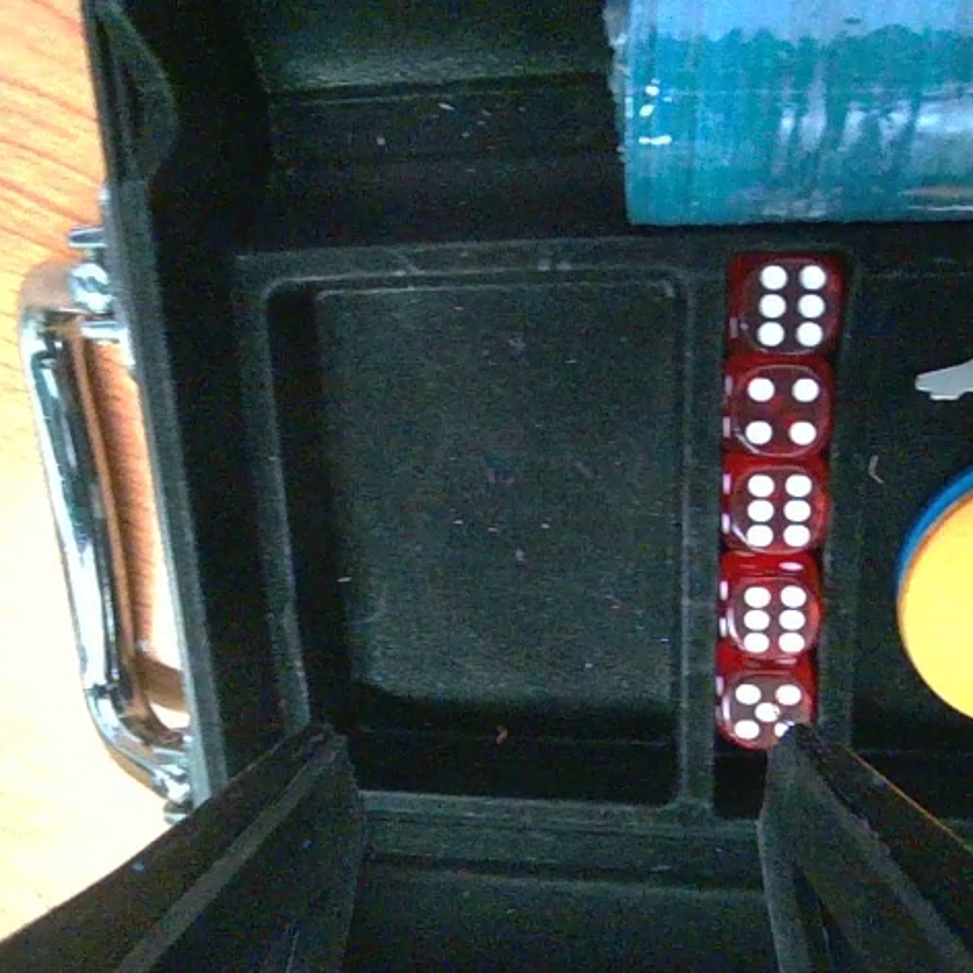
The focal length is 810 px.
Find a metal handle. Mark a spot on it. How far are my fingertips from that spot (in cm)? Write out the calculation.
Where the fingertips would meet: at (558, 763), depth ≈ 9.5 cm
Metal handle: at (60, 324), depth ≈ 15.3 cm
Forward = object depth − fingertip depth = 15.3 − 9.5 = 5.8 cm
Right of the fingertips ≈ -9.4 cm
Down from the fingertips ≈ -6.3 cm
Straight-line distance = √(forward² + right² + down²) = √(5.8² + (-9.4)² + (-6.3)²) = 12.7 cm
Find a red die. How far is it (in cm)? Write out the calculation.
Location: (776, 400)
Edges: (725, 403), (830, 408)
Size in pixels = √((830 − 725)² + (408 − 403)²) = 105 px
Actual size ≈ 1.7 cm
Depth = focal length × actual size / size in pixels = 810 × 1.7 / 105 = 13.1 cm
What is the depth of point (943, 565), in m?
0.14
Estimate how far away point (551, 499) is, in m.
0.15
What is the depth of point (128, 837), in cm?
19.2
